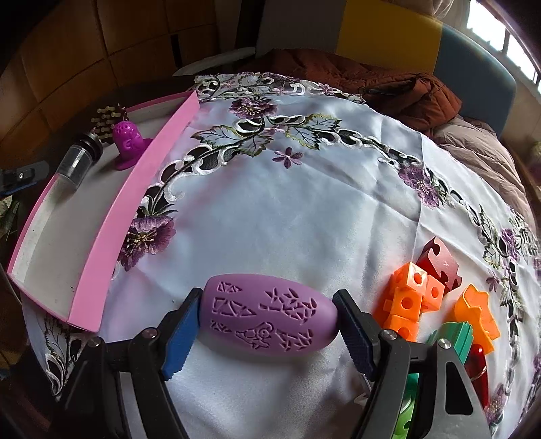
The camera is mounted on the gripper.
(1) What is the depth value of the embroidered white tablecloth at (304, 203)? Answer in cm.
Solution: 15.8 centimeters
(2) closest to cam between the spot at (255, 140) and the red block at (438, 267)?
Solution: the red block at (438, 267)
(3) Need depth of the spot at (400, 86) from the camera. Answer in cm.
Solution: 36.8 centimeters
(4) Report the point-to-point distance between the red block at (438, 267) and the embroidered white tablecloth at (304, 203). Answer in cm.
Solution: 12.1 centimeters
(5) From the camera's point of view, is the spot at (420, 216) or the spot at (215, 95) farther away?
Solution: the spot at (215, 95)
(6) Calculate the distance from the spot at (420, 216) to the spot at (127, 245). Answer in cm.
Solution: 26.0 centimeters
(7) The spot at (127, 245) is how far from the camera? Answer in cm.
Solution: 14.1 centimeters
